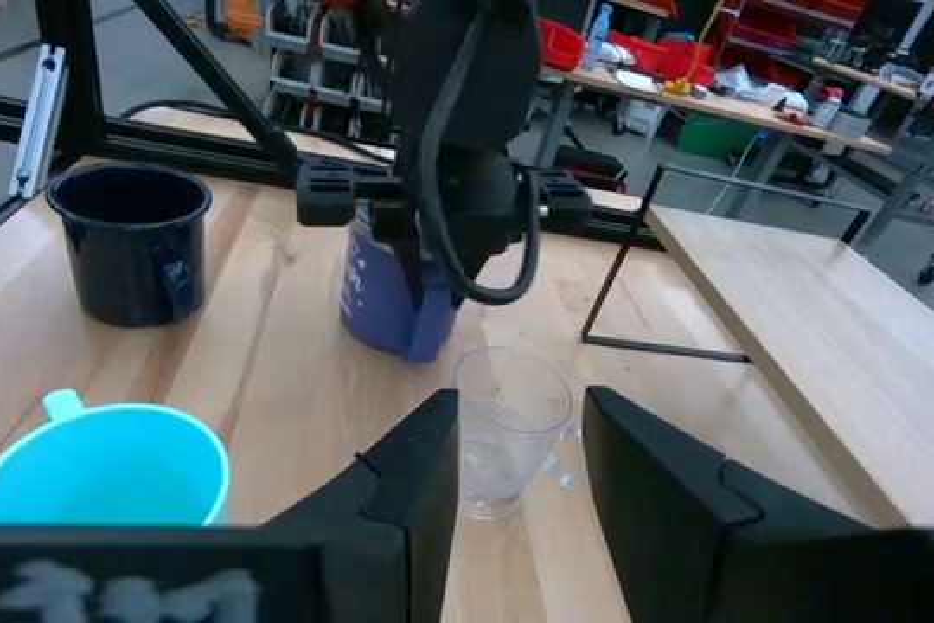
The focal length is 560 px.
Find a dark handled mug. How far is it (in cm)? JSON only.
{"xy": [130, 208], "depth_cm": 42.5}
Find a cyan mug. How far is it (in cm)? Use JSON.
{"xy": [123, 464], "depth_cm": 25.3}
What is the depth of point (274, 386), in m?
0.394
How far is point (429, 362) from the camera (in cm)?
45.5
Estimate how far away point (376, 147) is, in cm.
79.3
